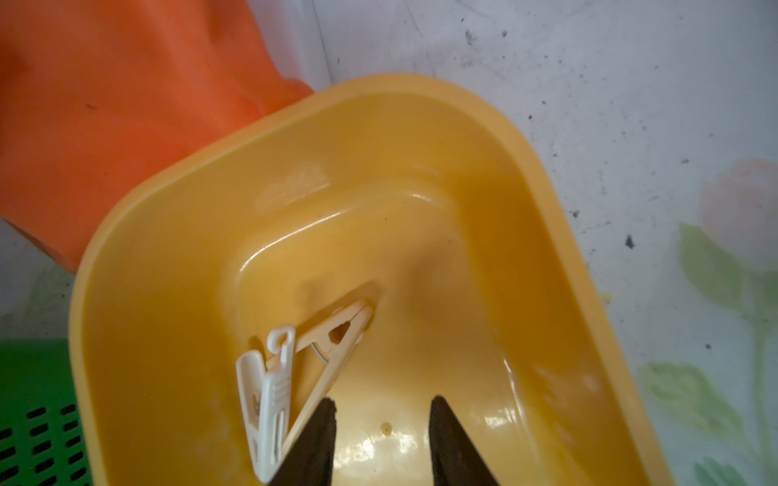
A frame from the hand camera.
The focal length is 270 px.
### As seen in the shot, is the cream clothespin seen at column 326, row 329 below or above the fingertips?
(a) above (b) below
a

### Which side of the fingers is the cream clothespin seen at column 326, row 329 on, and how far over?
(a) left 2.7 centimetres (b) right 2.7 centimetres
a

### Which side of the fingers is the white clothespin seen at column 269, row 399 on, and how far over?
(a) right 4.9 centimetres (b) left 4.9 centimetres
b

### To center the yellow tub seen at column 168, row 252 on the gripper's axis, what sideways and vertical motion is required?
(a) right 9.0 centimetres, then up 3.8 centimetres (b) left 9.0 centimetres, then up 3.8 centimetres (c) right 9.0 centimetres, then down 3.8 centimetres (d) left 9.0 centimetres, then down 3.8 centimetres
b

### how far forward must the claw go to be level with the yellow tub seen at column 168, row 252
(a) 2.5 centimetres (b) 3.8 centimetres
b

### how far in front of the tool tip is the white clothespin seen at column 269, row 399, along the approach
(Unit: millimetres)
15 millimetres.

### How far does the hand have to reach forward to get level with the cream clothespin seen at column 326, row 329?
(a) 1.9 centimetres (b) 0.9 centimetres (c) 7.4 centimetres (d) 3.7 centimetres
d

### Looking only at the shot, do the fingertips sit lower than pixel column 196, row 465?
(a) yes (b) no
b

